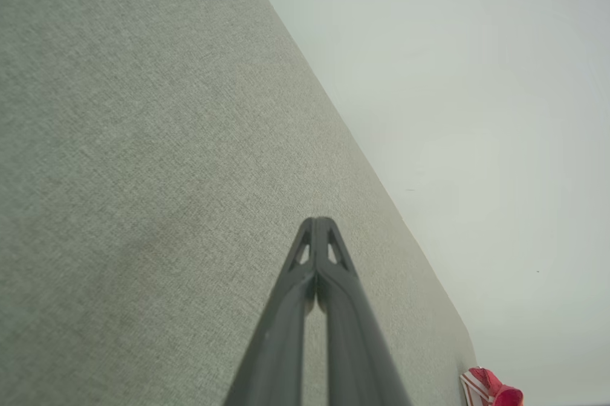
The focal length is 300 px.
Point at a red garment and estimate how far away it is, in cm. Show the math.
Location: (494, 399)
Edges: (465, 394), (522, 394)
Span in pixels = 522 − 465 = 57 px
Physical span ≈ 7.6 cm
Depth = focal length × physical span ÷ span in pixels = 300 × 7.6 ÷ 57 = 40.0 cm
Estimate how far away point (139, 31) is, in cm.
15.8
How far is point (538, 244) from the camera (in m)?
0.70
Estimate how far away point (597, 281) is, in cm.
72.5
